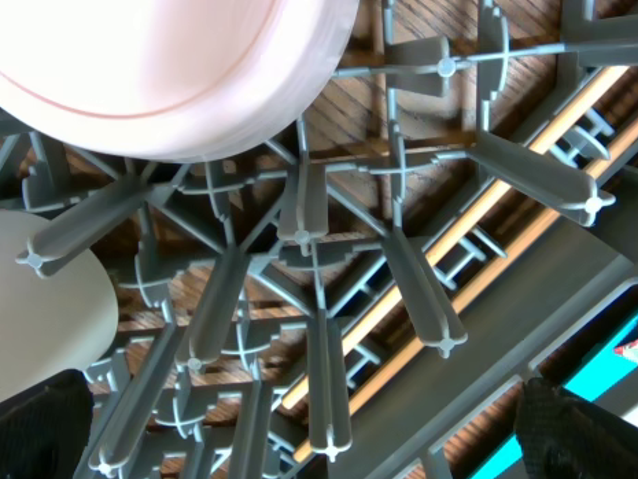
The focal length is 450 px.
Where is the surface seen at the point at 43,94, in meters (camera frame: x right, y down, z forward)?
(-0.065, -0.034, 0.102)

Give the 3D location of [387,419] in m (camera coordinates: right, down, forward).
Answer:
(0.031, 0.083, 0.206)

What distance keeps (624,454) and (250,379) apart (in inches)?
7.57

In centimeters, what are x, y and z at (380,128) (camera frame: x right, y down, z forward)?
(2.7, -4.8, 19.4)

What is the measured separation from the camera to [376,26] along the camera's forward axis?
0.585ft

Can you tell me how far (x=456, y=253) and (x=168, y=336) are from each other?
138 millimetres

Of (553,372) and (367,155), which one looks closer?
(367,155)

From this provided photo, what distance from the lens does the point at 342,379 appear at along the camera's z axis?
170 mm

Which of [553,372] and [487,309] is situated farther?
[553,372]

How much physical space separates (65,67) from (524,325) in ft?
0.569

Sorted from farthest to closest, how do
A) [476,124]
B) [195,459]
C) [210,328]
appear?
[195,459] > [476,124] > [210,328]

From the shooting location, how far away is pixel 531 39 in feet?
0.594

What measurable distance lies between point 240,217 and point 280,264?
2.9 cm

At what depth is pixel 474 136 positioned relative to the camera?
19.8cm

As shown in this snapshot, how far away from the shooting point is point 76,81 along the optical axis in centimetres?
10.1

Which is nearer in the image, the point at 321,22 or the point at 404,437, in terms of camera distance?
the point at 321,22

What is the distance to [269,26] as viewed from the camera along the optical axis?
0.317 ft

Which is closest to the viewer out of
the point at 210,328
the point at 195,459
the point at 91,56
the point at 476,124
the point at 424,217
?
the point at 91,56

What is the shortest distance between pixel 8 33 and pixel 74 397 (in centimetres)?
8.1

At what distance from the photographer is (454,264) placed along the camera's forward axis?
0.202 meters

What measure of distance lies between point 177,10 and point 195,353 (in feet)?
0.292

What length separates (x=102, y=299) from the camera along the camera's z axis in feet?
0.577

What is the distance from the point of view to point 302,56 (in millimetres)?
104
